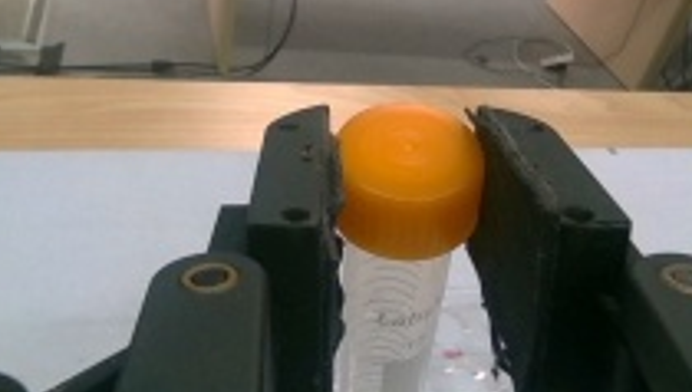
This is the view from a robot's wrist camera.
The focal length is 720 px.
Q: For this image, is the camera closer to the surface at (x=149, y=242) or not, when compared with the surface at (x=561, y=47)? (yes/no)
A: yes
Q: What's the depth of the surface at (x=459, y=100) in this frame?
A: ~0.522 m
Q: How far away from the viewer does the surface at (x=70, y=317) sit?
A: ~0.290 m
